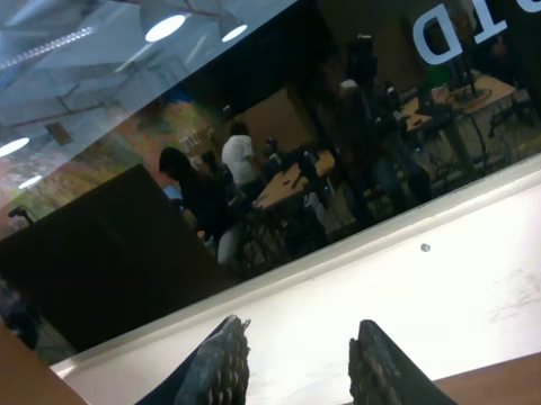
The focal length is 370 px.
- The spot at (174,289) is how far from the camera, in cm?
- Around 94.9 cm.
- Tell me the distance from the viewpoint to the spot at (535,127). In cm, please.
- Around 59.2 cm.
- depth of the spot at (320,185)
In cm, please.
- Around 74.5 cm.
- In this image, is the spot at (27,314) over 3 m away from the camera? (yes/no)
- No.
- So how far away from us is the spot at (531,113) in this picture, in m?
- Around 0.584 m.
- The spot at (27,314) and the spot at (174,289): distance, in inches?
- Around 18.9 in.
